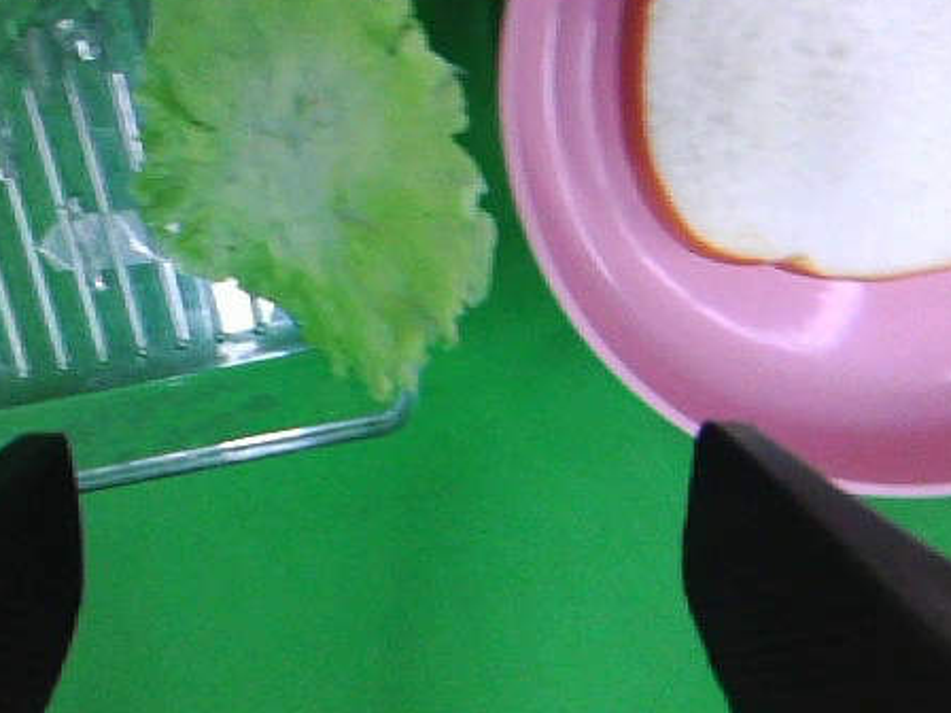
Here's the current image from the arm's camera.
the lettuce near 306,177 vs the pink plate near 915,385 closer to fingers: The lettuce.
